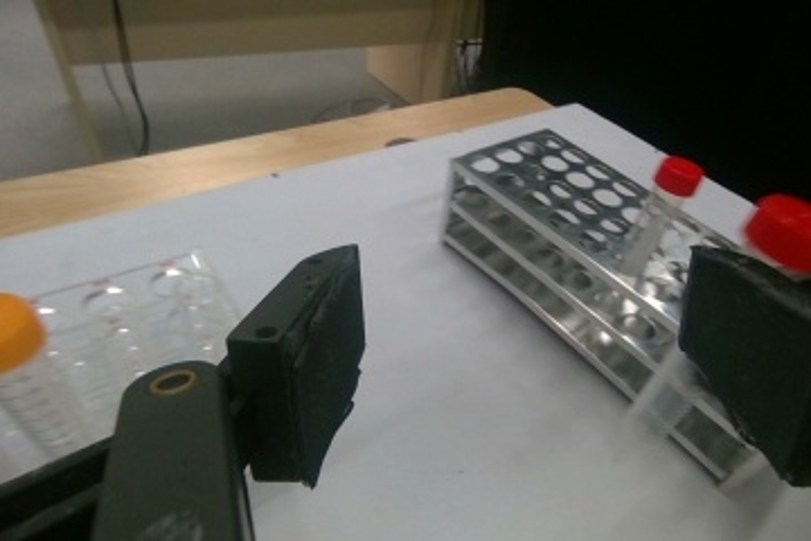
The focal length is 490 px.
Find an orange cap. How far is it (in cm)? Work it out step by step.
Location: (21, 332)
Endpoints: (20, 298), (20, 364)
Size in pixels = 364 - 298 = 66 px
True size ~ 1.8 cm
Distance = focal length * true size / size in pixels = 490 * 1.8 / 66 = 13.4 cm
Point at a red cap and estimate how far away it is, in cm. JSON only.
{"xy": [796, 233], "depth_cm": 12.0}
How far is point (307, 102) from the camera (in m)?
1.92
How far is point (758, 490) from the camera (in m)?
0.27
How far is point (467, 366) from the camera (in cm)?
29.3
